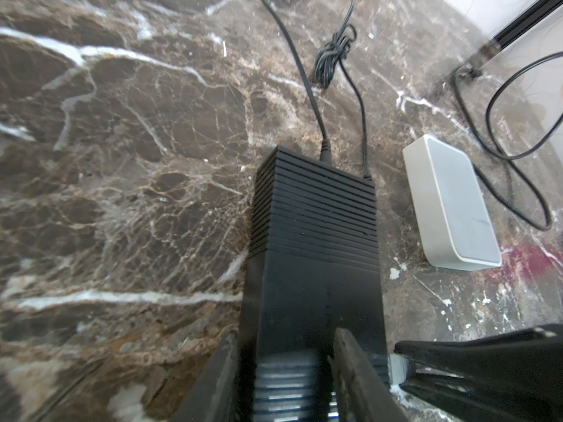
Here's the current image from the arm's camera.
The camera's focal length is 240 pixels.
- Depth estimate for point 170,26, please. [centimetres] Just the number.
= 14.6
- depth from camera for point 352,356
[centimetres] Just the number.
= 7.7
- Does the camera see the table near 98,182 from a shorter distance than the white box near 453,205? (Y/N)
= Y
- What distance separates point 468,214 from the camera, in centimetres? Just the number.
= 19.1
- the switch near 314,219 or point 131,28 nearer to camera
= switch near 314,219
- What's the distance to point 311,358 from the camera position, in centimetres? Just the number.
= 9.0
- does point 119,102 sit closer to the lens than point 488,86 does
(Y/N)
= Y
